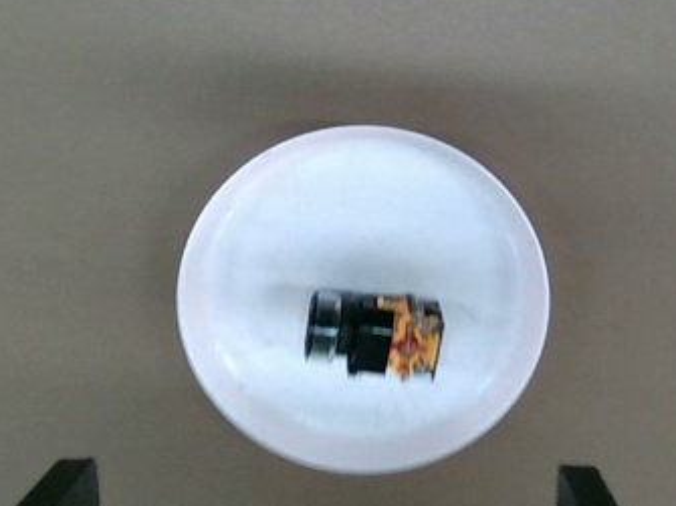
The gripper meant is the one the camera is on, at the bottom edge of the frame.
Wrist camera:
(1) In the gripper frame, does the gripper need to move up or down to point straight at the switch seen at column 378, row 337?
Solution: down
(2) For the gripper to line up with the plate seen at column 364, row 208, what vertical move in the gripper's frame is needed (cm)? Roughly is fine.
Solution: 3 up
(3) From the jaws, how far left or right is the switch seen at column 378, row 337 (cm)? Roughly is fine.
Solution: 1 right
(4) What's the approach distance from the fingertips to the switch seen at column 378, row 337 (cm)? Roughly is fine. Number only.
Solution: 21
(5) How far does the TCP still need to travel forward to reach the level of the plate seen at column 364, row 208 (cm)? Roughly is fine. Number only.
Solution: 23
